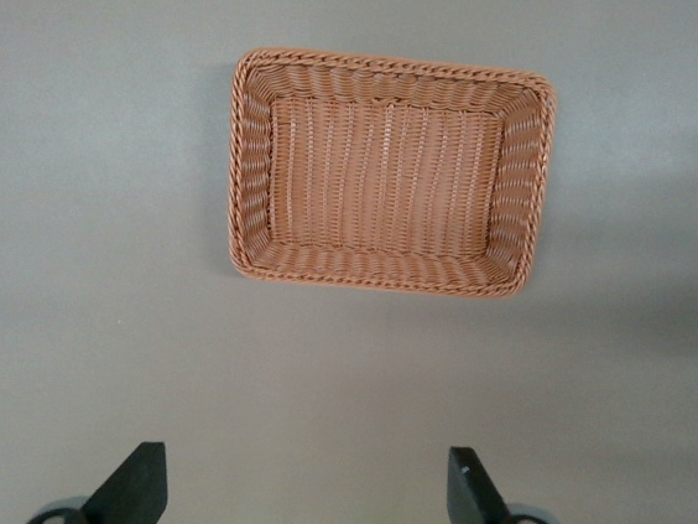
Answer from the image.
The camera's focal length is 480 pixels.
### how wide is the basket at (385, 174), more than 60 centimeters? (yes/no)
No

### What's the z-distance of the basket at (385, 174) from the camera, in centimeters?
Approximately 58 centimeters

